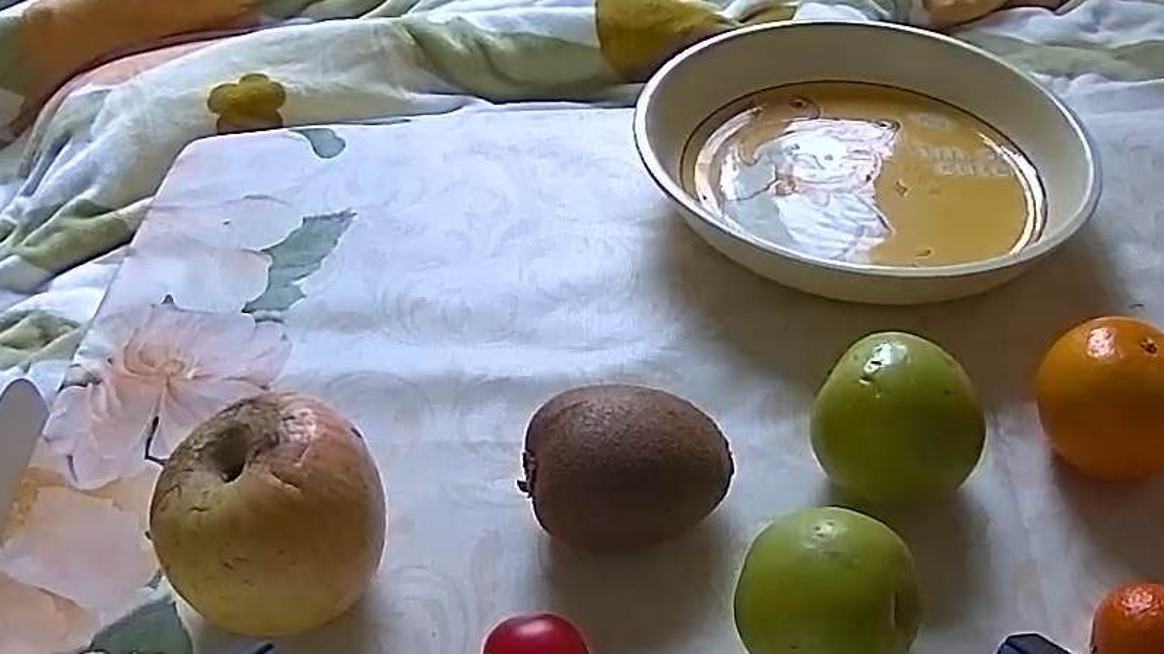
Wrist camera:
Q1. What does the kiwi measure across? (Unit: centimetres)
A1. about 6.2 cm

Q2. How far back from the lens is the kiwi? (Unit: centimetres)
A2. about 31.1 cm

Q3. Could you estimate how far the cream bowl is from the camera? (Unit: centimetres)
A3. about 49.4 cm

